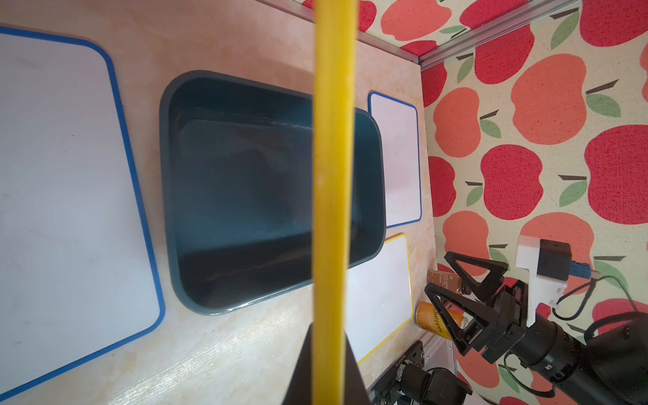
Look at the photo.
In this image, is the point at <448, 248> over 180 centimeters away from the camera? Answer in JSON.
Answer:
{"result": false}
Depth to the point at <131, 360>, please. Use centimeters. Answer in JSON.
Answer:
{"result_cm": 27.2}
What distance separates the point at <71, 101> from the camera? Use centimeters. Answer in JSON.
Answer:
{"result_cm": 24.0}
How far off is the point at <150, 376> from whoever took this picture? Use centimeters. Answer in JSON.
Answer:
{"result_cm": 28.2}
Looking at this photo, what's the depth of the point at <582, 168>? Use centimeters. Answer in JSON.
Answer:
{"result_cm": 52.4}
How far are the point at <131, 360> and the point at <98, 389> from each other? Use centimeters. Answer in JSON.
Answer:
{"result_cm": 3.1}
